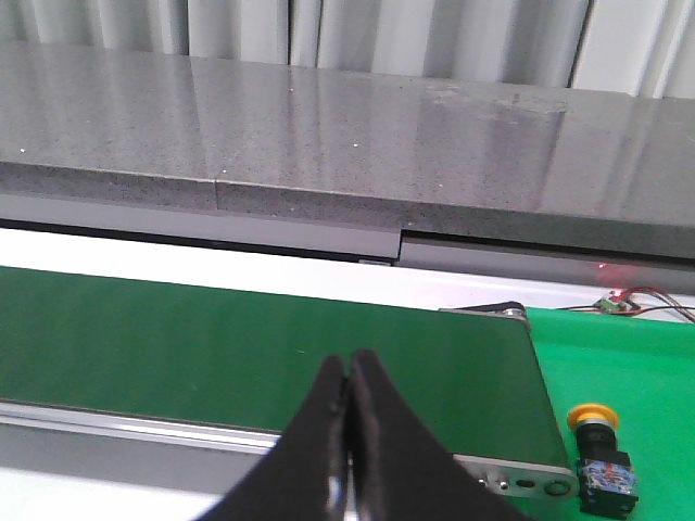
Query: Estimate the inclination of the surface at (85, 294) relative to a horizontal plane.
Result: 0°
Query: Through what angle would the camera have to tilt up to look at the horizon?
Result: 34°
